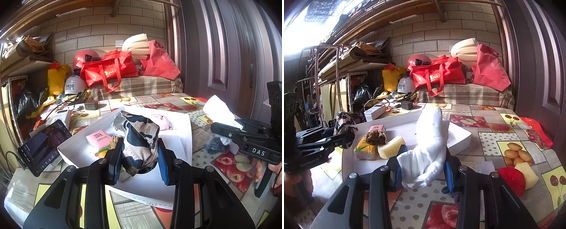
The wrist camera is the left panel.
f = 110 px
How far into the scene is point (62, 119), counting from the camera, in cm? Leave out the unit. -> 31.0
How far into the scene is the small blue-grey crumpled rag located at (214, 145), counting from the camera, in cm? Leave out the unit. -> 21.8
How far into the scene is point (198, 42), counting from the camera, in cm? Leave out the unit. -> 74.8
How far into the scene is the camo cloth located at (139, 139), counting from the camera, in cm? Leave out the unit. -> 9.4
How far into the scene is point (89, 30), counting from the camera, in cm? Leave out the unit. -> 74.9
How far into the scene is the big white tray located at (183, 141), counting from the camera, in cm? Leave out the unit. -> 26.7
